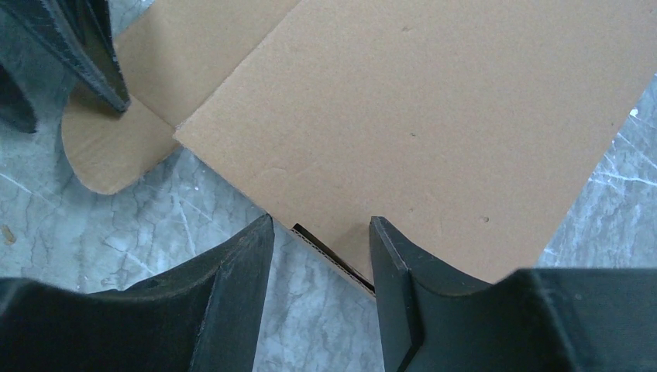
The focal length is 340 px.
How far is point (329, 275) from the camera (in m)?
0.214
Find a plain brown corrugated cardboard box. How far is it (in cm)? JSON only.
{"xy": [428, 114], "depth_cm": 15.8}
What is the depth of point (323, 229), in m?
0.147
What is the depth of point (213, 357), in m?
0.075
